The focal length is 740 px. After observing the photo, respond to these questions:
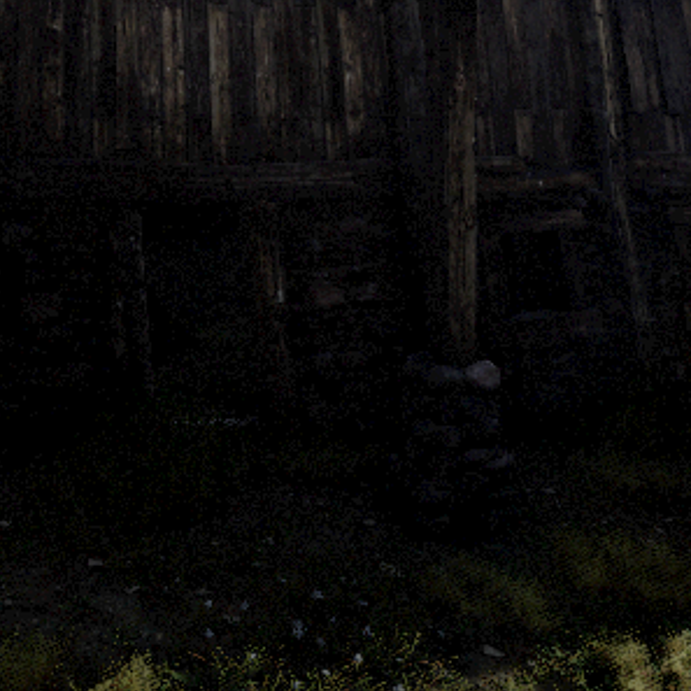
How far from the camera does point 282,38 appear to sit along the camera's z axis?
751 centimetres

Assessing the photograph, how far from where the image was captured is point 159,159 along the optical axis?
7.10 meters

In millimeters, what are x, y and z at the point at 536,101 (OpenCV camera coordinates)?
(2103, -2832, 8534)

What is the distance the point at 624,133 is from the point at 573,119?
662 mm

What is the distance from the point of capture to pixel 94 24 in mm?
6838

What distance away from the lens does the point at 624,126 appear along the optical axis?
894 cm

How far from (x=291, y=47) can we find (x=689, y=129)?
488cm

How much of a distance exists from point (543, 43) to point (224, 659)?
7.37m

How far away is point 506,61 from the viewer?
8.37m

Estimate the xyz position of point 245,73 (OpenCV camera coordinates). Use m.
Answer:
(-1.06, -2.88, 7.39)

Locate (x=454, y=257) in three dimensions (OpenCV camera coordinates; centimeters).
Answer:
(79, -72, 578)

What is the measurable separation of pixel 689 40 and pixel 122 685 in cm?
929

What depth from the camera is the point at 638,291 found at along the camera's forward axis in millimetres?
8887

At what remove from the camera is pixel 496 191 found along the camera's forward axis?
8.37 meters

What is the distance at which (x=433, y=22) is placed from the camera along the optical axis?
549cm

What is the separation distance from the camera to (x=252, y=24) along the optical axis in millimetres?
7401
